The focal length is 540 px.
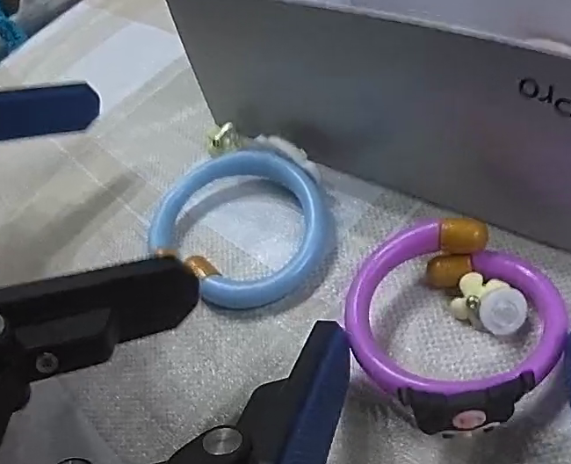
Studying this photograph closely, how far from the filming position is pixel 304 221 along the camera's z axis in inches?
6.69

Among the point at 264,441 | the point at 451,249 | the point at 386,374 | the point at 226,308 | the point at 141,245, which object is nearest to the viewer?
the point at 264,441

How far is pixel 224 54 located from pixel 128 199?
6.7 cm

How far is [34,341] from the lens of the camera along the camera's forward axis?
98 millimetres

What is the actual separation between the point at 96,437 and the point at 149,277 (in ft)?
0.208

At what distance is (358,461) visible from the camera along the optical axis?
0.119 meters

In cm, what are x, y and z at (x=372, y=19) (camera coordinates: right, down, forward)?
(1.9, -5.0, 12.0)

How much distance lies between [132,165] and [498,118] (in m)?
0.148

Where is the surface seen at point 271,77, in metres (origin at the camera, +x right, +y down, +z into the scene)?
(-0.006, -0.047, 0.164)

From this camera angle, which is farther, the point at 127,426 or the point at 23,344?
the point at 127,426

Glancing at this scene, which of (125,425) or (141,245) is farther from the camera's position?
(141,245)

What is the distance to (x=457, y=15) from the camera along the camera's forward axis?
0.685ft

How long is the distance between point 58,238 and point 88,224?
0.015m

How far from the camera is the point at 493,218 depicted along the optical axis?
0.476 ft

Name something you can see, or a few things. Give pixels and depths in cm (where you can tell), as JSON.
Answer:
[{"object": "purple bracelet", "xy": [367, 280]}, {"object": "open grey box", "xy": [471, 113], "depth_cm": 12.1}]

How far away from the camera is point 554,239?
13.5 centimetres

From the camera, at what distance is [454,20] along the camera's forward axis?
8.34 inches

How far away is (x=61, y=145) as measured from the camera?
0.241 metres
